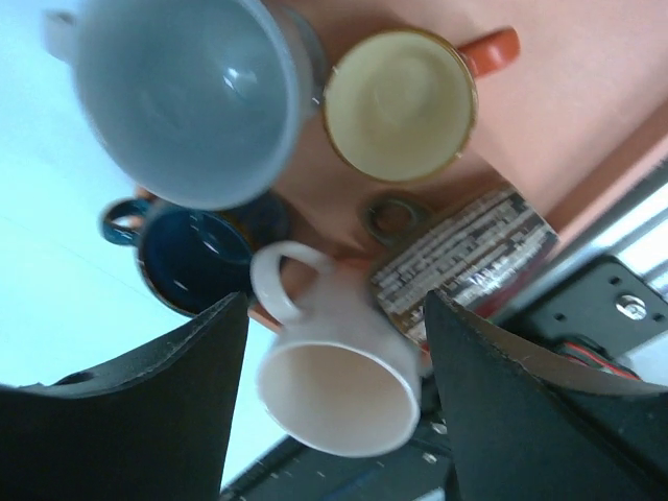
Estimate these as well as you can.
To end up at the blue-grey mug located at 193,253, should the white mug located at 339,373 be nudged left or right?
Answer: Left
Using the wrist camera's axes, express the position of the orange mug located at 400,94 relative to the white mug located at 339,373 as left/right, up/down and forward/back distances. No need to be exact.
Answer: Right: 3 cm / up: 14 cm / back: 8 cm
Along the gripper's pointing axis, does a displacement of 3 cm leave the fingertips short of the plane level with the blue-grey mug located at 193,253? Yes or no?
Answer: Yes
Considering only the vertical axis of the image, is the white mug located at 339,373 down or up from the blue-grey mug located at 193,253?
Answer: Down
